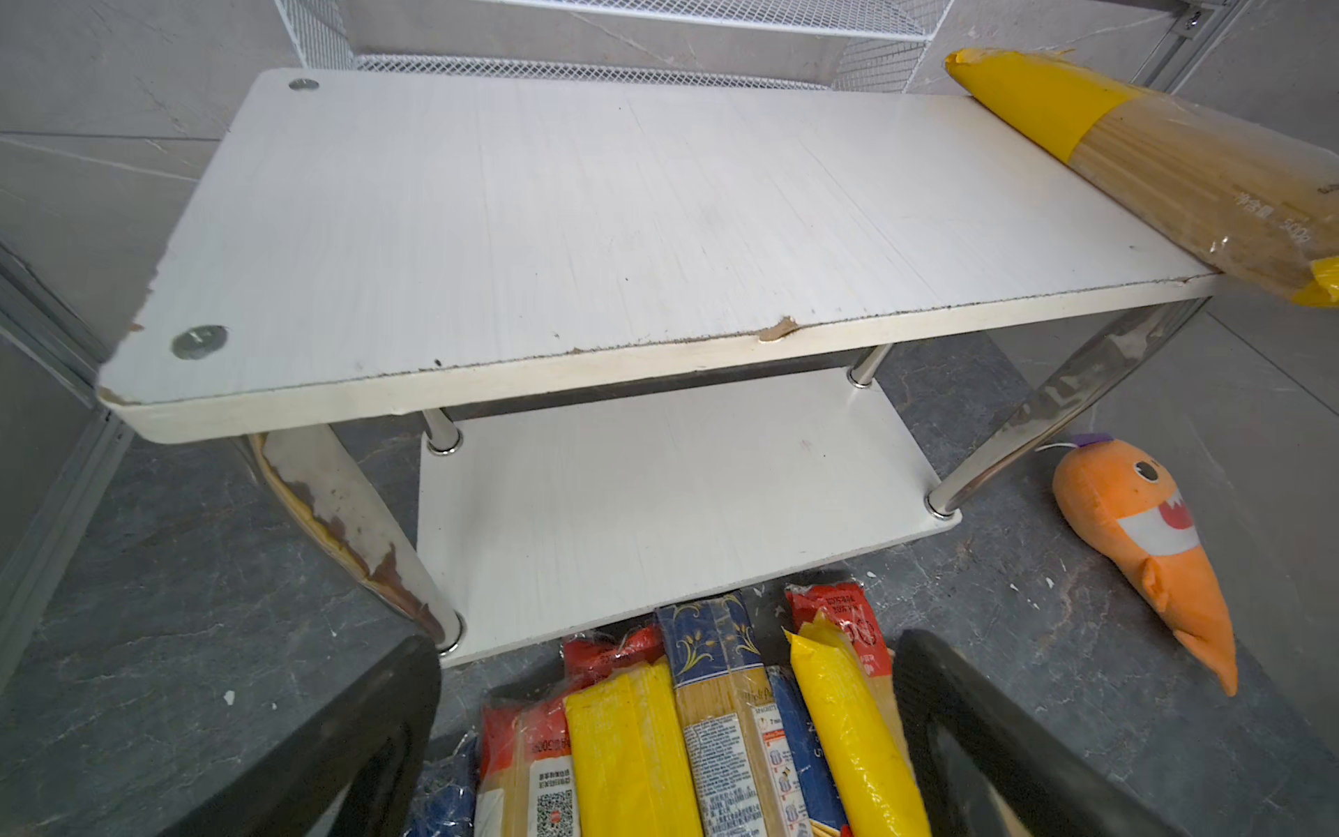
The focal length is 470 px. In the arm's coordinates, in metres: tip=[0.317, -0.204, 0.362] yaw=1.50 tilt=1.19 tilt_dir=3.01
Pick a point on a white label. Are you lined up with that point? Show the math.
White label: pixel (764, 713)
Where the gripper would land, going straight down: (606, 788)
Gap right in the picture ≈ 0.113 m
Gap up in the picture ≈ 0.040 m
Picture right, in the arm's axes = (cos(yaw), sin(yaw)) = (cos(1.50), sin(1.50)) = (0.071, 0.997)
Picture up, in the arm's axes = (-sin(yaw), cos(yaw)) = (-0.997, 0.071)
Move = gap right × picture right + gap up × picture up = 0.113 × (0.071, 0.997) + 0.040 × (-0.997, 0.071) = (-0.032, 0.116) m
Goal = tip + move = (0.317, -0.204) + (-0.032, 0.116) = (0.285, -0.088) m
Length of the move = √((-0.032)² + 0.116²) = 0.120 m
Lined up (within 0.02 m)? 0.120 ≥ 0.02, so no
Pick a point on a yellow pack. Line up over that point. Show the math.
Yellow pack: pixel (630, 757)
Where the gripper would land, going straight down: (606, 788)
Gap right in the picture ≈ 0.015 m
Gap up in the picture ≈ 0.015 m
Picture right, in the arm's axes = (cos(yaw), sin(yaw)) = (cos(1.50), sin(1.50)) = (0.071, 0.997)
Picture up, in the arm's axes = (-sin(yaw), cos(yaw)) = (-0.997, 0.071)
Move = gap right × picture right + gap up × picture up = 0.015 × (0.071, 0.997) + 0.015 × (-0.997, 0.071) = (-0.014, 0.016) m
Goal = tip + move = (0.317, -0.204) + (-0.014, 0.016) = (0.303, -0.188) m
Length of the move = √((-0.014)² + 0.016²) = 0.021 m
Already lined up (within 0.02 m)? 0.021 ≥ 0.02, so no
